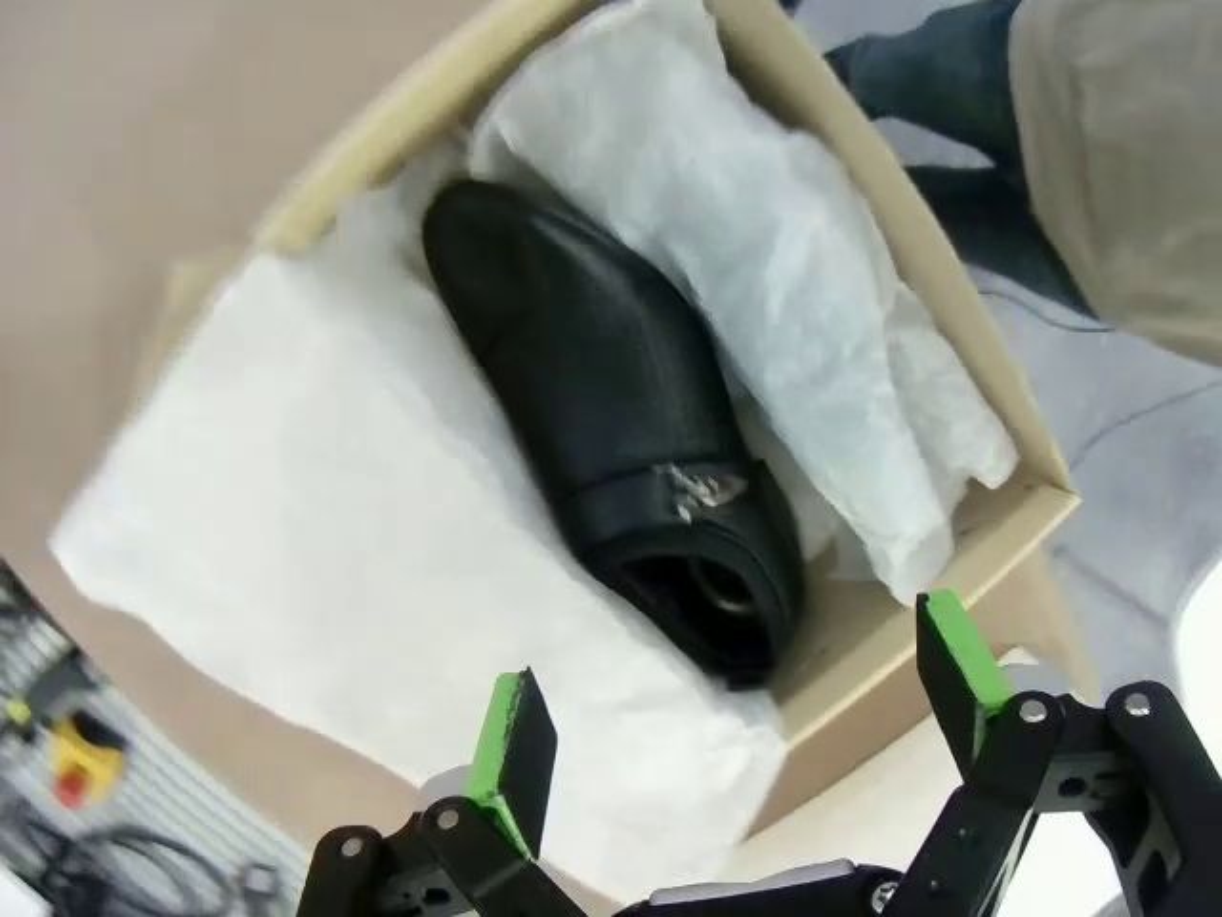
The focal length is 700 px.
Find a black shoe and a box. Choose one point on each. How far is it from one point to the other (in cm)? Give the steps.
Black shoe: pixel (596, 354), depth: about 28.8 cm
Box: pixel (846, 688), depth: about 31.6 cm
Difference across the image: about 19.7 cm
Depth difference = 31.6 - 28.8 = 2.8 cm
Distance = sqrt(difference across the image^2 + depth difference^2) = sqrt(19.7^2 + 2.8^2) = 19.9 cm
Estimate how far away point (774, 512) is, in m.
0.329
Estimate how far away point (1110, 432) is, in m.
1.348
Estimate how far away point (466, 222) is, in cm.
27.7
